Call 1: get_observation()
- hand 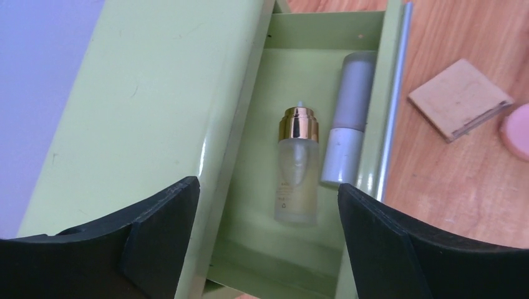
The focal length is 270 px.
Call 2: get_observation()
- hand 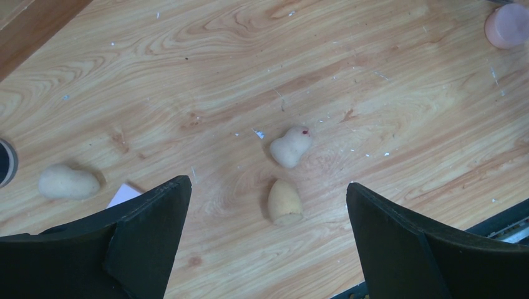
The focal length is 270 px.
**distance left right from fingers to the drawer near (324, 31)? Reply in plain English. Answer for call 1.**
Best guess: 4.9 cm right.

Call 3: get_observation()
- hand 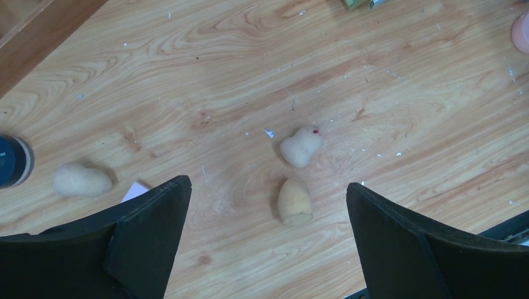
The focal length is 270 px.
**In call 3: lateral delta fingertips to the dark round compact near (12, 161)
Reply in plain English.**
Just about 28.0 cm left.

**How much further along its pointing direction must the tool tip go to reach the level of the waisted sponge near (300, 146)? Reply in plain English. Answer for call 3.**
Approx. 11.6 cm.

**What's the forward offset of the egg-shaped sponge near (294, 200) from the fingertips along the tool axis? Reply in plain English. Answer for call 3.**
It's 6.9 cm.

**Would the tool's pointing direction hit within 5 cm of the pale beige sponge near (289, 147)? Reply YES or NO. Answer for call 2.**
NO

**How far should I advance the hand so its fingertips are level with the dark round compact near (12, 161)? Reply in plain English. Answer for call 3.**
About 9.1 cm.

